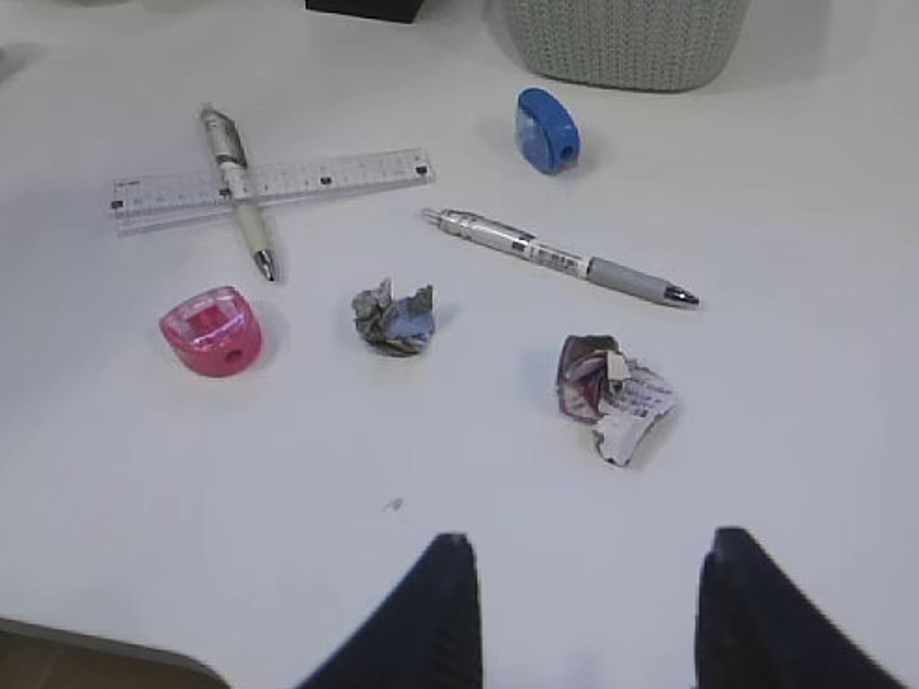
With left and right reversed by mistake, which of the small paper wad at [608, 390] or the translucent pink plastic sharpener at [213, 334] would be picked as 'the one on the left'? Format: JSON
=> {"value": "the small paper wad"}
On the horizontal interval spanning the centers of the translucent pink plastic sharpener at [213, 334] and the small paper wad at [608, 390], which end, right or left, is the small paper wad at [608, 390] at? Format: JSON
=> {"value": "right"}
